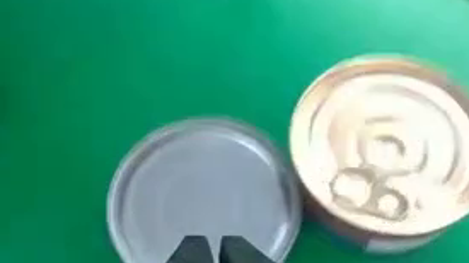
The distance from the camera to the gold-lidded tin is 0.243 metres.
The gold-lidded tin measures 0.085 metres across.
